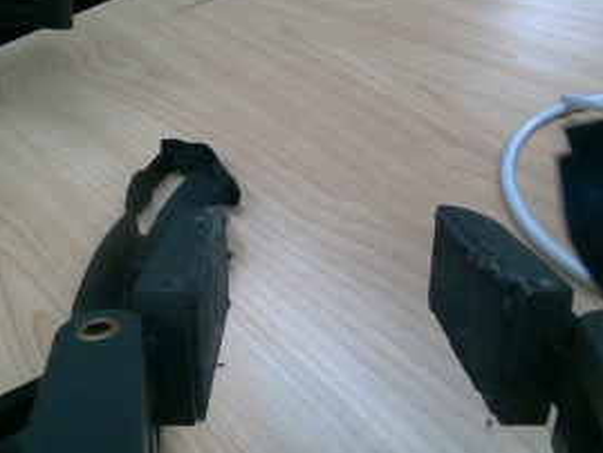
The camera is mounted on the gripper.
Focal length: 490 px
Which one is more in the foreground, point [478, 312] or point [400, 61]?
The nearer one is point [478, 312].
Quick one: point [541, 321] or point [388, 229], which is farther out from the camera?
Point [388, 229] lies farther out.
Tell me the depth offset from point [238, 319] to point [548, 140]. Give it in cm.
Roughly 5 cm farther from the camera.
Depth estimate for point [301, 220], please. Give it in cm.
About 21 cm from the camera.
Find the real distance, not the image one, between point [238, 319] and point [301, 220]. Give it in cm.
About 5 cm, straight-line.
